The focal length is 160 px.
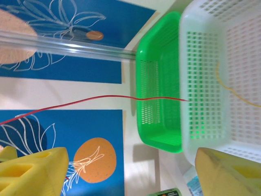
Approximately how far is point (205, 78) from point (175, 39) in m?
0.22

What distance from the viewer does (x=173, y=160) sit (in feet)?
1.80

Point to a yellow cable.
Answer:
(227, 87)

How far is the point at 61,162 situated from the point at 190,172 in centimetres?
46.5

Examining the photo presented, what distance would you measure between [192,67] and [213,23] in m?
0.11

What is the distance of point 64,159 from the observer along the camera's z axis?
92mm

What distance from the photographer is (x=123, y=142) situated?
649mm

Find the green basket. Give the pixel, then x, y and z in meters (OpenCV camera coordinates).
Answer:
(157, 94), at (0.106, -0.015, 0.618)

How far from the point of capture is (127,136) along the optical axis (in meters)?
0.66

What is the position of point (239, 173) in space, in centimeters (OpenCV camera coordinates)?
(4.5, 3.1, 6.6)

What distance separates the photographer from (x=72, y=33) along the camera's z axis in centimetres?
54.4

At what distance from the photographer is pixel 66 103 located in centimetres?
58.8

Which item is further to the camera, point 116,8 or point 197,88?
point 116,8

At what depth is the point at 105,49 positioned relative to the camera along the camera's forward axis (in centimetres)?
64.6

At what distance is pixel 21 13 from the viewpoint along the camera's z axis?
1.424 ft

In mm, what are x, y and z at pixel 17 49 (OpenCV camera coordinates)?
(-390, -168, 551)

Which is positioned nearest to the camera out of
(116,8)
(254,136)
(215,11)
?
(254,136)

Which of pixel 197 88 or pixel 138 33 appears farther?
pixel 138 33

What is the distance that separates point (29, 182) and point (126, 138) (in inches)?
24.05
